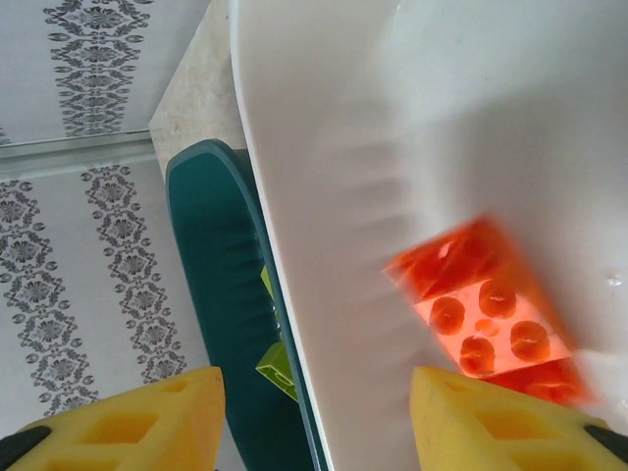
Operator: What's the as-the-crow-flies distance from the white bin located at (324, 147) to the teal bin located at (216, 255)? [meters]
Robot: 0.173 metres.
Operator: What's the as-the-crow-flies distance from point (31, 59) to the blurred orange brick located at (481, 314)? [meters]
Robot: 0.395 metres.
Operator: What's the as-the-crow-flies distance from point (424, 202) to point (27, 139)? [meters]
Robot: 0.561 metres.
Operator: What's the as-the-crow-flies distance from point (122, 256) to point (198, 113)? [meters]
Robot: 0.340 metres.
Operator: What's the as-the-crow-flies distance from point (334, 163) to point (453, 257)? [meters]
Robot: 0.057 metres.
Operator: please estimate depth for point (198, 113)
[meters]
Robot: 0.368 metres.
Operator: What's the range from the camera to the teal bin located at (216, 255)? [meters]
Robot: 0.293 metres.
